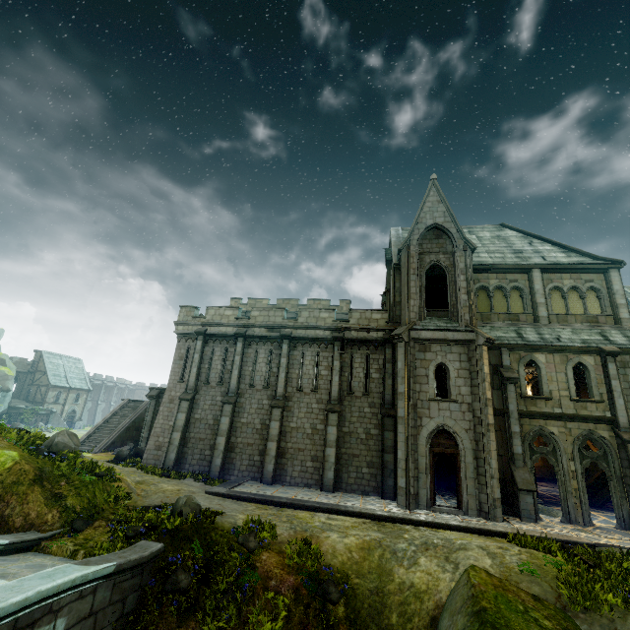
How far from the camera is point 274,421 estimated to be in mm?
18969

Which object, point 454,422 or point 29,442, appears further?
point 454,422

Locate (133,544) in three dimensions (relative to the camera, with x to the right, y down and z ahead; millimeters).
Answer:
(-5103, 6459, 8852)

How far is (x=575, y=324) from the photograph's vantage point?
18.4m

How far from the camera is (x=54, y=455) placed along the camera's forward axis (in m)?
11.2

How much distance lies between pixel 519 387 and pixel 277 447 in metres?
13.7

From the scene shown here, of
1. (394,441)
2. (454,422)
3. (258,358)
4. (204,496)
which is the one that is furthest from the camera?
(258,358)

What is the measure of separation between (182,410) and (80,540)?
11409 mm

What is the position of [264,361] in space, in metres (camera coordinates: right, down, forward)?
(-3.38, 3.12, 21.00)

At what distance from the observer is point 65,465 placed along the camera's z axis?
11.1m

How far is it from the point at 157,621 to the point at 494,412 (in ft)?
52.8

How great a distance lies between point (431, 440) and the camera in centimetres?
1595

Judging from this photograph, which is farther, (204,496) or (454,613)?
(204,496)

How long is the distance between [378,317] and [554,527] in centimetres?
1298

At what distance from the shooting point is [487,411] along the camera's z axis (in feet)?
51.1

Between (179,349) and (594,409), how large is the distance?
2468 cm

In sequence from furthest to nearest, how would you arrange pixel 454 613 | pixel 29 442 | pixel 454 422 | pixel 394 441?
pixel 394 441 > pixel 454 422 > pixel 29 442 > pixel 454 613

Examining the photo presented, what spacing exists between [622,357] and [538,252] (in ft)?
26.9

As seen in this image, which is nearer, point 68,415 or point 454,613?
point 454,613

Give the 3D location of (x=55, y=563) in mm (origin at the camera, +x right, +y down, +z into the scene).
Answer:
(-6433, 6165, 7812)

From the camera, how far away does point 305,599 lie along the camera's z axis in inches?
351

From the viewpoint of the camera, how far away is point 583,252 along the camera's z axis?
20438 millimetres

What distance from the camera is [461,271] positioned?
18375mm
